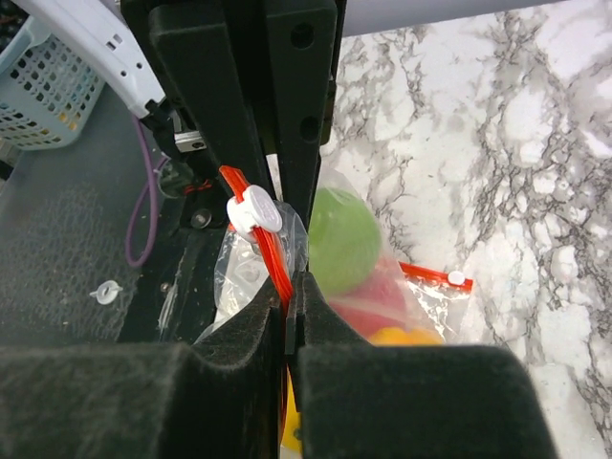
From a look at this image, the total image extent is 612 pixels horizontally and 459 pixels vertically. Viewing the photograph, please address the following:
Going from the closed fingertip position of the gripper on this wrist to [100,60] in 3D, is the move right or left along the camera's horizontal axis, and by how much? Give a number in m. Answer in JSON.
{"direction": "left", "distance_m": 0.200}

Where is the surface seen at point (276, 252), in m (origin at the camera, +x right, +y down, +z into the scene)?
(-0.010, 0.007, 0.126)

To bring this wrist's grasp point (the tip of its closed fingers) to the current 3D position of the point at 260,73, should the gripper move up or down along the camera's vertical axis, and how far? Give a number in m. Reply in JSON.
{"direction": "up", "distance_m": 0.073}

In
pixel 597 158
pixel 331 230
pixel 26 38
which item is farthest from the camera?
pixel 26 38

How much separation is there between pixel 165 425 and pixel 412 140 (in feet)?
1.589

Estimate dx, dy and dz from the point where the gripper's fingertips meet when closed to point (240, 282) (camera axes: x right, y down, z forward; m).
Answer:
(-0.069, 0.040, 0.277)

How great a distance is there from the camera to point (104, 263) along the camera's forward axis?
20.83 inches

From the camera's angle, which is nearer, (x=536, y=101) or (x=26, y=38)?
(x=536, y=101)

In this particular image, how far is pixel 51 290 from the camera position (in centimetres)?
53.8

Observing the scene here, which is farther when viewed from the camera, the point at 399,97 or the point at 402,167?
the point at 399,97

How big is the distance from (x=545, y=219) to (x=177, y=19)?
1.306 ft

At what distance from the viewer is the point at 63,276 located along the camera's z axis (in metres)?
0.542

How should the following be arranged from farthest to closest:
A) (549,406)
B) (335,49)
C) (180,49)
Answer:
1. (549,406)
2. (335,49)
3. (180,49)

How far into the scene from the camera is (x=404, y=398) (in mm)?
31

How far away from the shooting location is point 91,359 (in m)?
0.033

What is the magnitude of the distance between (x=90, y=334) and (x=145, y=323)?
0.277 ft

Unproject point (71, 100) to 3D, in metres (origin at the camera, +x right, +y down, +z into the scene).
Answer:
(-0.414, -0.228, 0.651)

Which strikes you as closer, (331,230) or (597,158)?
(331,230)

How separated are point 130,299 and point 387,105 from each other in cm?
42.9

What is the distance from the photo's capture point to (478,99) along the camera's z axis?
1.548 ft

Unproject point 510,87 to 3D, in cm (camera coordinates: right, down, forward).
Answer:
(25.3, -18.0, 46.6)

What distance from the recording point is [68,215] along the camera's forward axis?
23.61 inches

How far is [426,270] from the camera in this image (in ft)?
1.282

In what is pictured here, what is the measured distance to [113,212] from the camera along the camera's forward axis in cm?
57.1

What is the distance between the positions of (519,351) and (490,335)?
1.07 inches

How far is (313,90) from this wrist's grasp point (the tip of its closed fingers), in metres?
0.070

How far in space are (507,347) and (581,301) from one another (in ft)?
0.263
